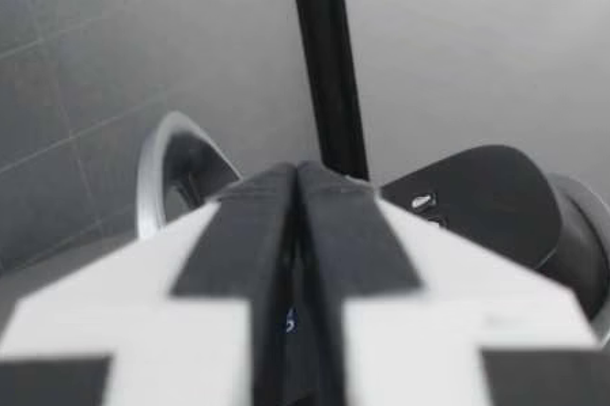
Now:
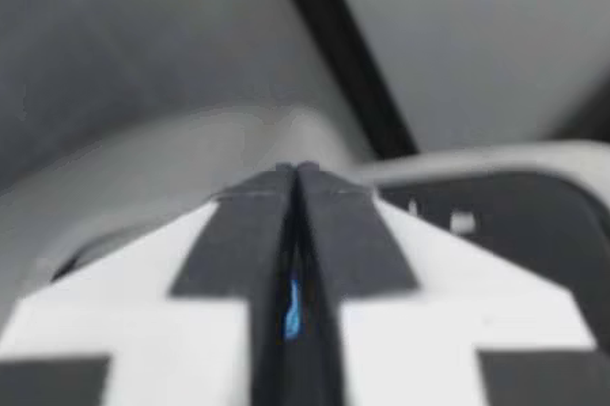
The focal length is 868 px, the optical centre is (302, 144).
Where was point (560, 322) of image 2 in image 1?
on the gripper
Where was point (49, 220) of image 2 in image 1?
hidden
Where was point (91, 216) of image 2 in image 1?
hidden
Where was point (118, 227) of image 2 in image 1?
hidden
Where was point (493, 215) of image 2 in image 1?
hidden
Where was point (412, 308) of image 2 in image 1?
on the gripper
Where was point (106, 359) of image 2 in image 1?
on the gripper
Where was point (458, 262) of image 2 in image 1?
on the gripper
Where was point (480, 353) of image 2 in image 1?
on the gripper
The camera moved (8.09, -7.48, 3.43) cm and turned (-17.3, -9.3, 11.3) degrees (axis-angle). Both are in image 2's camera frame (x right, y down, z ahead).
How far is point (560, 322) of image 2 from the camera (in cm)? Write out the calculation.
In image 1: it moves with the camera, so can't triangulate
Depth ≈ 6.4 cm
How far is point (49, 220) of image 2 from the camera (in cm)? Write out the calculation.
In image 1: hidden, so can't triangulate
Depth ≈ 31.9 cm
